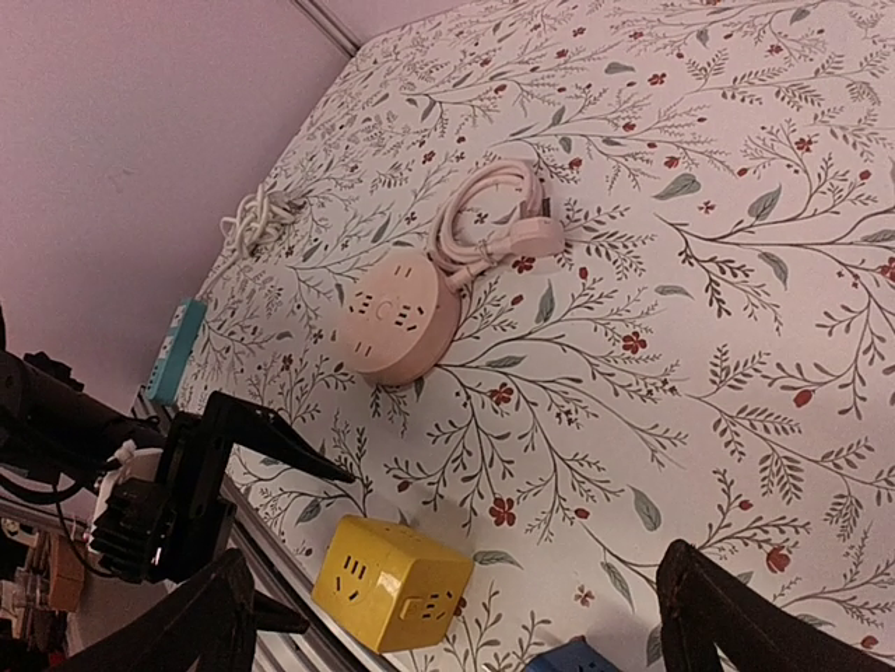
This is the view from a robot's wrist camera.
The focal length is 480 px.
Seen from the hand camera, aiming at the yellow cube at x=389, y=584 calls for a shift down.
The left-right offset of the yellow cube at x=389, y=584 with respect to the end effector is 1.2 in to the left.
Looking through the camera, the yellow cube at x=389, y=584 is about 8.5 in away.
